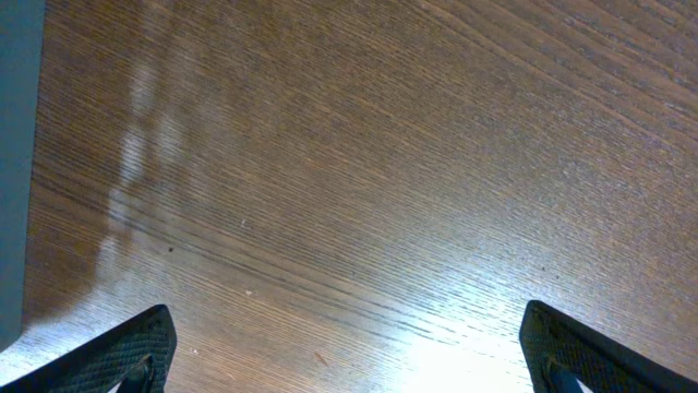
Find the distance between point [441, 26] and the camera. (Unit: metres) Leave out the unit.
0.162
Find the distance between point [392, 124] and the camera. (Unit: metres) Leave out the unit.
0.178
Find the distance between point [675, 183] and the camera. (Unit: metres) Leave out the unit.
0.179
Find the distance between point [413, 360] and the camera. (Unit: metres) Leave out the unit.
0.226
